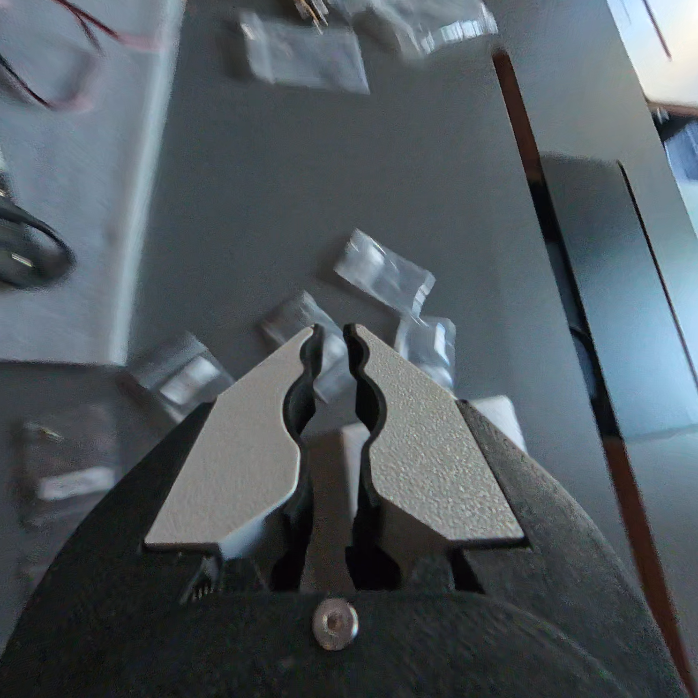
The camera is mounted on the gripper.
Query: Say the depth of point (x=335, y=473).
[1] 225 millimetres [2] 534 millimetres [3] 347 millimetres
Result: 1
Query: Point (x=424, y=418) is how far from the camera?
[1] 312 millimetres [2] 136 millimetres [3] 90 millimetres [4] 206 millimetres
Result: 3
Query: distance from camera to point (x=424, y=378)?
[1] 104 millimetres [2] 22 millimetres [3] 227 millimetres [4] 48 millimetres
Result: 1
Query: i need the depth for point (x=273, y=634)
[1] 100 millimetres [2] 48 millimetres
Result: 2
